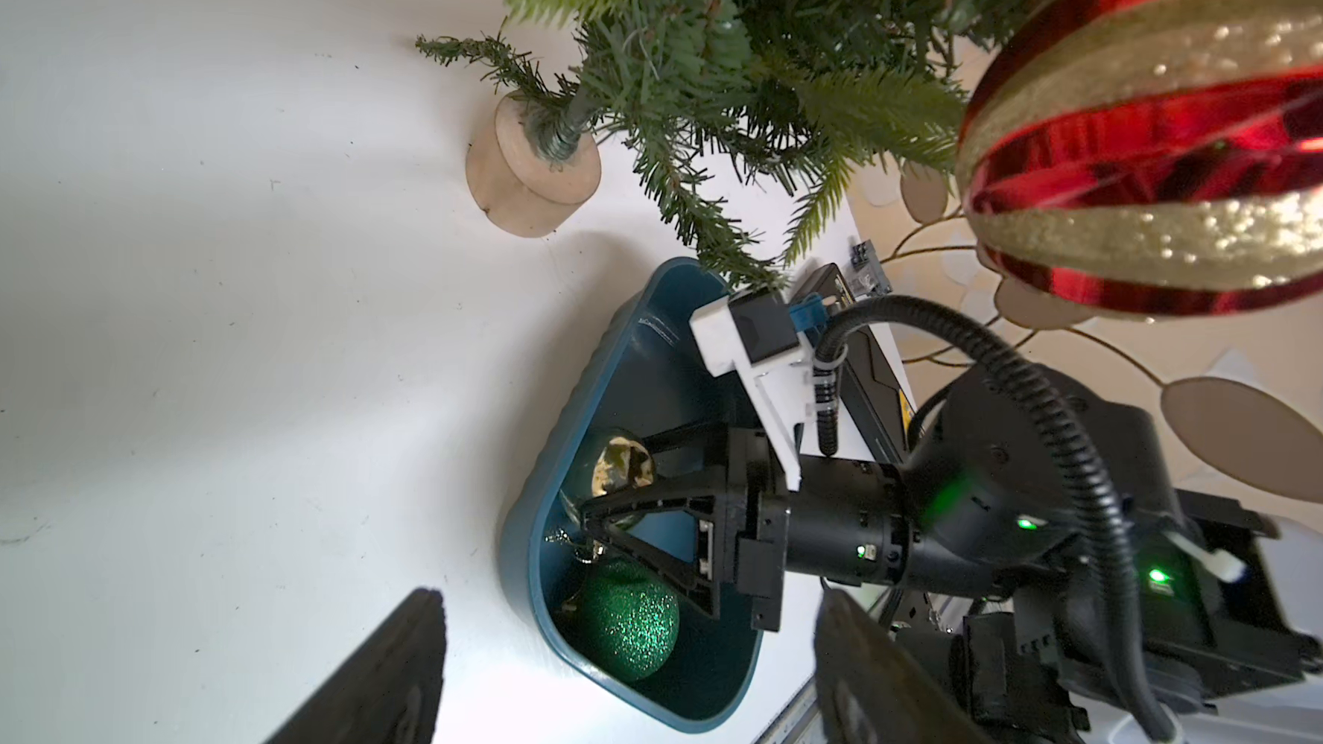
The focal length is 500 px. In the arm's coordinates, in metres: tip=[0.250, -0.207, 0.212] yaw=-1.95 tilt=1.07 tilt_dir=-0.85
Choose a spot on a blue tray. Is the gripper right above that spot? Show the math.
Blue tray: pixel (645, 387)
Going straight down, the gripper lands at: (366, 590)
Error right in the picture: about 0.165 m
Error up in the picture: about 0.125 m
Picture right, in the arm's axes = (cos(yaw), sin(yaw)) = (cos(-1.95), sin(-1.95)) = (-0.370, -0.929)
Picture up, in the arm's axes = (-sin(yaw), cos(yaw)) = (0.929, -0.370)
Move = error right * picture right + error up * picture up = 0.165 * (-0.370, -0.929) + 0.125 * (0.929, -0.370) = (0.055, -0.200) m
New position = tip + move = (0.250, -0.207) + (0.055, -0.200) = (0.305, -0.407) m
Distance to move = sqrt(0.055^2 + (-0.200)^2) = 0.207 m
Lined up (within 0.02 m)? 0.207 >= 0.02, so no
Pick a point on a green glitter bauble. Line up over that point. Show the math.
Green glitter bauble: pixel (626, 605)
Going straight down, the gripper lands at: (366, 590)
Error right in the picture: about 0.116 m
Error up in the picture: about -0.008 m
Picture right, in the arm's axes = (cos(yaw), sin(yaw)) = (cos(-1.95), sin(-1.95)) = (-0.370, -0.929)
Picture up, in the arm's axes = (-sin(yaw), cos(yaw)) = (0.929, -0.370)
Move = error right * picture right + error up * picture up = 0.116 * (-0.370, -0.929) + (-0.008) * (0.929, -0.370) = (-0.050, -0.105) m
New position = tip + move = (0.250, -0.207) + (-0.050, -0.105) = (0.200, -0.312) m
Distance to move = sqrt((-0.050)^2 + (-0.105)^2) = 0.116 m
Lined up before moving (within 0.02 m)? 0.116 >= 0.02, so no
